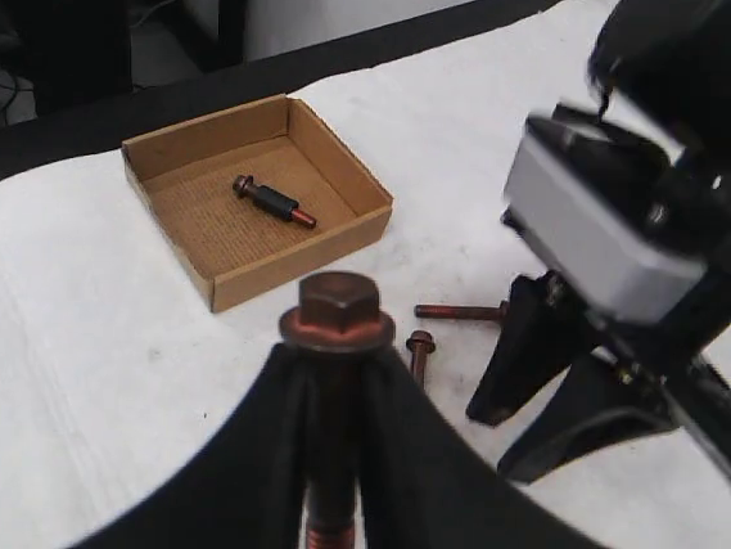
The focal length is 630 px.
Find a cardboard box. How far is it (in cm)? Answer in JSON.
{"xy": [238, 252], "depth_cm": 48.0}
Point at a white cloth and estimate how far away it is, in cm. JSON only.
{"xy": [72, 368], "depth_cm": 40.1}
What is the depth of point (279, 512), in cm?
6.8
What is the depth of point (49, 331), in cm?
41.7
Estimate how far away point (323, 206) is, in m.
0.52
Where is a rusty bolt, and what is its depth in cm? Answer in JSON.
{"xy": [338, 318], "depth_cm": 10.1}
